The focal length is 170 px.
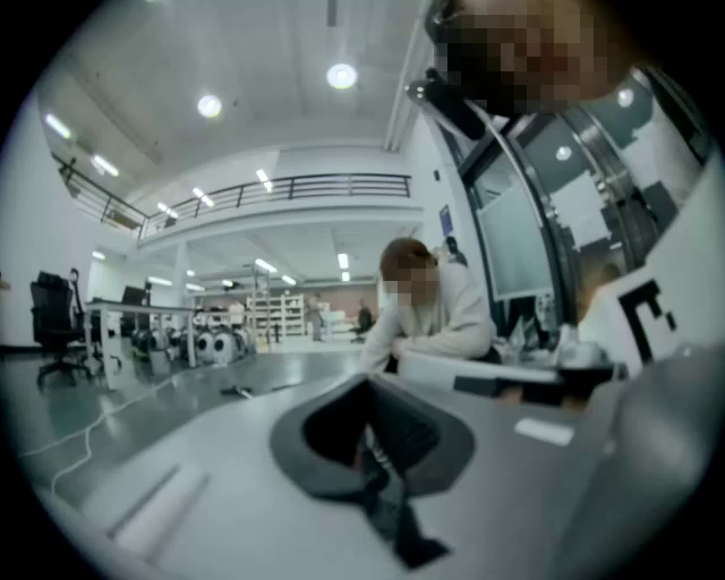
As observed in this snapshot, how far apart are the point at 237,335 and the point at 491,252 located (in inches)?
139.39

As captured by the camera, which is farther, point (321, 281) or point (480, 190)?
point (321, 281)

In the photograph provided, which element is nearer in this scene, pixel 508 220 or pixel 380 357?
pixel 380 357

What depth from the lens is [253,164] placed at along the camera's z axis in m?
2.895

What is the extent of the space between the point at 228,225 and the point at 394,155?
3677 mm

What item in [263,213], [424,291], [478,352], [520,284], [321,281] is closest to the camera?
[478,352]

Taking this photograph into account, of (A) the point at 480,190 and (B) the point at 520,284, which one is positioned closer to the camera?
(B) the point at 520,284

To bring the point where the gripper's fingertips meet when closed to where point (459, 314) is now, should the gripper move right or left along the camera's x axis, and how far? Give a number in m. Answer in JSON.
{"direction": "right", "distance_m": 0.276}

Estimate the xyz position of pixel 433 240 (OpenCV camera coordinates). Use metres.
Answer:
(1.068, -0.773, 2.514)

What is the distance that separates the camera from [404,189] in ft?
9.705

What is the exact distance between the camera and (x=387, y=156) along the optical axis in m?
3.097

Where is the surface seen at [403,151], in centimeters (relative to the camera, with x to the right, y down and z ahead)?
(84.6, -304.0, 307.8)

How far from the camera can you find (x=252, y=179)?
2.880m

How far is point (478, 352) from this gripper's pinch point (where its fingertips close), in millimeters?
451

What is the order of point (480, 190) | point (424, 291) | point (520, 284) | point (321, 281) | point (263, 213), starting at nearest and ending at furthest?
point (424, 291)
point (520, 284)
point (480, 190)
point (263, 213)
point (321, 281)

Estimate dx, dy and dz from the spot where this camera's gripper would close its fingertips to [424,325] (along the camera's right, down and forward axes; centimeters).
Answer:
(23.5, 9.4, 56.2)

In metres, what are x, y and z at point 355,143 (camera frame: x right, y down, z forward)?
(-0.214, -3.150, 2.989)

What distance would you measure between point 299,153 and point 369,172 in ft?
5.327

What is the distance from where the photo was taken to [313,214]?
2.676 meters

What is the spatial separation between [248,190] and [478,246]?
13.857 ft

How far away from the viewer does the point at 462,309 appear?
471 millimetres

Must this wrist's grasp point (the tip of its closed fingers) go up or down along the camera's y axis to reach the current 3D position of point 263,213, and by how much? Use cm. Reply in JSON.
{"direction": "up", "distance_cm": 139.0}

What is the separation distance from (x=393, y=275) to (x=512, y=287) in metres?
1.729

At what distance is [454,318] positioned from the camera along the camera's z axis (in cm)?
48.1

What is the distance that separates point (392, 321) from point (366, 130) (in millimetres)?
3923

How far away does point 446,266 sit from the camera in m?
0.608

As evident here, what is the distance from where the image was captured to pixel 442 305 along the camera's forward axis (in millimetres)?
600
